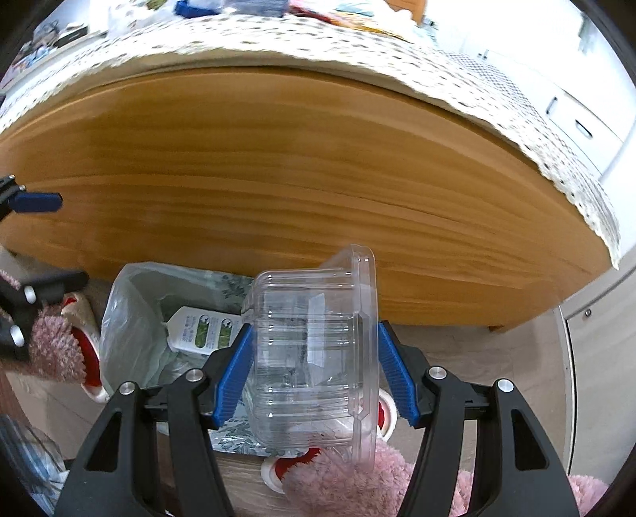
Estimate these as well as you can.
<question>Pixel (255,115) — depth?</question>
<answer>12.7 cm.</answer>
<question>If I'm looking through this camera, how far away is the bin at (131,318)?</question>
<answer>25.3 cm.</answer>
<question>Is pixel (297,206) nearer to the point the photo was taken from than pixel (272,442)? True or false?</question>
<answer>False.</answer>
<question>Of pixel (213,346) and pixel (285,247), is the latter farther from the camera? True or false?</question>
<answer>False.</answer>
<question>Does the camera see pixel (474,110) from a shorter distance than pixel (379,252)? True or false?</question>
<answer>True.</answer>
